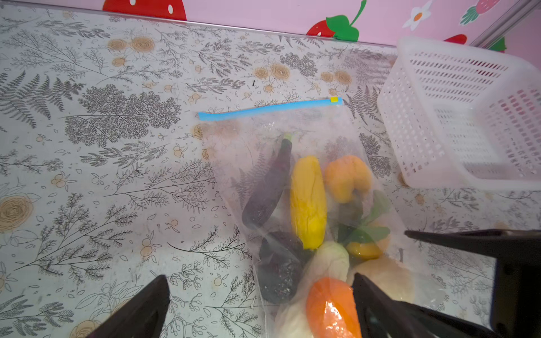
### As the camera sees it, how much left or right, up or down, and forward or back does the yellow oblong toy fruit at (308, 202) need to travel to get to the black toy vegetable at (265, 196)?
(1) right: 5.6cm, up: 0.4cm, forward: 3.9cm
(2) left: 5.6cm, up: 0.4cm, forward: 3.9cm
2

### From what you can see, is the black toy vegetable too wide to fit between fingers opened to 7.3cm?
(1) Yes
(2) No
2

### Is the width of the yellow oblong toy fruit at (308, 202) greater than 3.3cm?
(1) No
(2) Yes
2

